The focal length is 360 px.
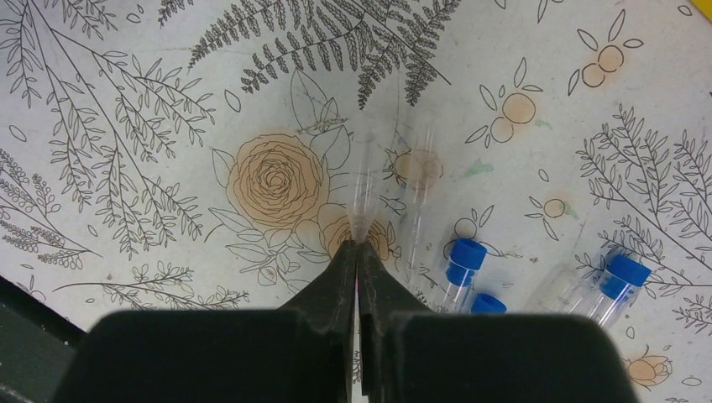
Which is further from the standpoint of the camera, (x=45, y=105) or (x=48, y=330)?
(x=48, y=330)

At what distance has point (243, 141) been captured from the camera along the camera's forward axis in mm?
144

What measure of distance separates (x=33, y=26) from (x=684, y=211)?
265 millimetres

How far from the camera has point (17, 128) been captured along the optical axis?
14.5cm

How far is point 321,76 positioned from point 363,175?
0.041 meters

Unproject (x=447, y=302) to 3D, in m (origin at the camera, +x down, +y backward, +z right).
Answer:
(0.042, -0.157, 0.038)

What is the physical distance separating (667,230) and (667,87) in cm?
5.7

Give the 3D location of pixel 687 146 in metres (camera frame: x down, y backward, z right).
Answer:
(-0.023, -0.140, 0.128)

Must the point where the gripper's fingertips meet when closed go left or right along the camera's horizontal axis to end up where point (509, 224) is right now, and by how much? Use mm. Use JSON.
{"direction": "right", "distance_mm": 62}

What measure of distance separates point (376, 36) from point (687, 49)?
0.374 ft

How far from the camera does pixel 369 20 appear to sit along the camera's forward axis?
13.3 centimetres

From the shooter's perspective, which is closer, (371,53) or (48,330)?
(371,53)

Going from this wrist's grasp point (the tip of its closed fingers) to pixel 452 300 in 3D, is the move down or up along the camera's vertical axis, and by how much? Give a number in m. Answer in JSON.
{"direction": "down", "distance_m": 0.023}

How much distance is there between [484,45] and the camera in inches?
5.25

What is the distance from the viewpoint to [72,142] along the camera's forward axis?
0.146m

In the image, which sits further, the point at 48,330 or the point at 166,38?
the point at 48,330

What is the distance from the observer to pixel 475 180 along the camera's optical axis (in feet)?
0.476

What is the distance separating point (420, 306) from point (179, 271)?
120 millimetres

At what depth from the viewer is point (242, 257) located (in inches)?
6.11

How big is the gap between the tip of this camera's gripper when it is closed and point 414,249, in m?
0.024

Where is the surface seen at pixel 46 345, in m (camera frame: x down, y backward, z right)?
(0.065, -0.167, -0.146)

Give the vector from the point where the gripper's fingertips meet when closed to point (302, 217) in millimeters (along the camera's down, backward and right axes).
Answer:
(-14, -1, -23)

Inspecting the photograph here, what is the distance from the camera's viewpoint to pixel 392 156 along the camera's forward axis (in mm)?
144

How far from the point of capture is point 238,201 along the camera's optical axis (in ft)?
0.491

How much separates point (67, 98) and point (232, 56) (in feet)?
0.227
